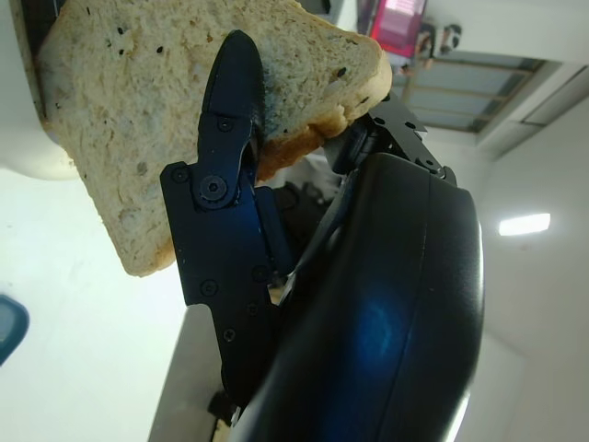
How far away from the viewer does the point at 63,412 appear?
369mm

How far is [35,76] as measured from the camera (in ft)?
0.417

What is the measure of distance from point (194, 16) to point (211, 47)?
0.015m

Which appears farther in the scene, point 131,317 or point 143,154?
point 131,317

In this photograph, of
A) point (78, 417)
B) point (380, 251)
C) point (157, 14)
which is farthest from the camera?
point (78, 417)

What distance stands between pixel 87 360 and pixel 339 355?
1.566ft

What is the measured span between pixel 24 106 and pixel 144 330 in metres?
0.463

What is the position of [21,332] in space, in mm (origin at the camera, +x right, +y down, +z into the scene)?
(-289, 126, 294)

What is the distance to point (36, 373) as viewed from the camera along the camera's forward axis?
321mm

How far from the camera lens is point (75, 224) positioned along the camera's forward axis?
0.328m

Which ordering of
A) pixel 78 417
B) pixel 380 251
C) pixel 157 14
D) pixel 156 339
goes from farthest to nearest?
pixel 156 339
pixel 78 417
pixel 157 14
pixel 380 251

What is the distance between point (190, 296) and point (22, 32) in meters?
0.142

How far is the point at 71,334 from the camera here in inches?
13.97

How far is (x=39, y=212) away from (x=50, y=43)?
0.237m

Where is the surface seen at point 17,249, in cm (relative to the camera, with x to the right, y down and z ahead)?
(-27.2, 3.2, 27.5)

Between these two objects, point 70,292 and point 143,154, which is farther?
point 70,292

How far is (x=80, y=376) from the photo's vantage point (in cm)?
38.2

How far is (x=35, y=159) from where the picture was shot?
13.3 centimetres

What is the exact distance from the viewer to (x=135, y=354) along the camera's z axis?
18.99 inches

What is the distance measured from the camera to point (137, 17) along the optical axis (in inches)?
4.34

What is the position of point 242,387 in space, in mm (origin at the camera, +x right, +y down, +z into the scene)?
(-11, 44, 72)

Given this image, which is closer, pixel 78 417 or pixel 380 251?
pixel 380 251

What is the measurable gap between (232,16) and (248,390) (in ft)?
0.410
